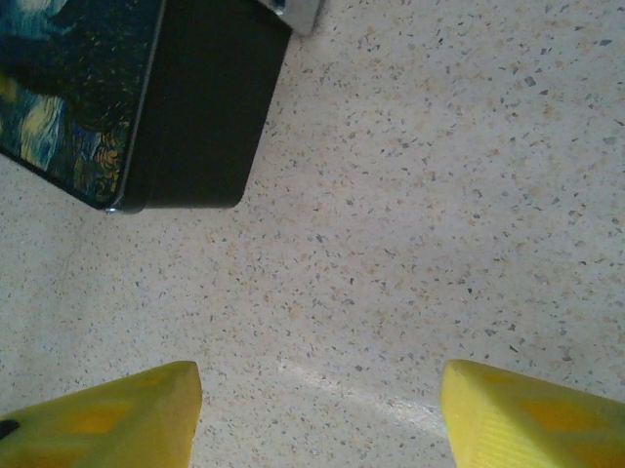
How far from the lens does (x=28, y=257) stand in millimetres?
349

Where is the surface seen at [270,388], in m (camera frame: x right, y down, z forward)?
(-0.027, 0.094, 0.237)

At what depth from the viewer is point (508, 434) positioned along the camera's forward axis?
0.063 metres

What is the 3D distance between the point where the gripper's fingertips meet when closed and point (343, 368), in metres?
0.127

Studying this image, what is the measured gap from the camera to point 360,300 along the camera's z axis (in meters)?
0.206

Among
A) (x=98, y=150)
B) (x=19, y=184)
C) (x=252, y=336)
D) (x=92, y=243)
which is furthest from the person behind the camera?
(x=19, y=184)

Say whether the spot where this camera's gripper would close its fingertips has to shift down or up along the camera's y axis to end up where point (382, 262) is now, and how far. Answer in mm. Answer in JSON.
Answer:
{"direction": "up", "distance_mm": 22}

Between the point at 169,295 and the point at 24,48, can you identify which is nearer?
the point at 24,48

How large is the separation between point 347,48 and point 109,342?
27.8 centimetres

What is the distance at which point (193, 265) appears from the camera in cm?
25.8

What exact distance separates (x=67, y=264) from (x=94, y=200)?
0.197m

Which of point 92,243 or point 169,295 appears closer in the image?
point 169,295

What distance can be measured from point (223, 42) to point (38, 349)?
33.9 centimetres

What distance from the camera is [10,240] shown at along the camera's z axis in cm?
36.1

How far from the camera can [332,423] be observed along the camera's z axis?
21.9cm

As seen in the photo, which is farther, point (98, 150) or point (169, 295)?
point (169, 295)

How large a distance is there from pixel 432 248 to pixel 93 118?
165 mm

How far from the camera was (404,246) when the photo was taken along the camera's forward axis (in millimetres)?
193

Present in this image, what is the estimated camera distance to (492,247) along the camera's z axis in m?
0.175

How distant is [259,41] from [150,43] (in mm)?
64

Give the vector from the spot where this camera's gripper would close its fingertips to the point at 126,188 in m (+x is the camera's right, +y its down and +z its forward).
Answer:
(-0.080, -0.055, 0.066)

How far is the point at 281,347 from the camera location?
23.1 cm

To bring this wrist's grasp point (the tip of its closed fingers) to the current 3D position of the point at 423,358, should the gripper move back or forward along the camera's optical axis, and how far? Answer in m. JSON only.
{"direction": "forward", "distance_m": 0.100}

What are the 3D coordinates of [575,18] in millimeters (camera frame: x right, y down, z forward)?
(108, -91, 156)

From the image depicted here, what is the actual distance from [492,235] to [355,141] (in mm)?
82

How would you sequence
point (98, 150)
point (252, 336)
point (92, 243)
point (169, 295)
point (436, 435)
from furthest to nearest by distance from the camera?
1. point (92, 243)
2. point (169, 295)
3. point (252, 336)
4. point (436, 435)
5. point (98, 150)

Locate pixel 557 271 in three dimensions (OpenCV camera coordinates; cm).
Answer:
(10.6, 1.5, 16.5)
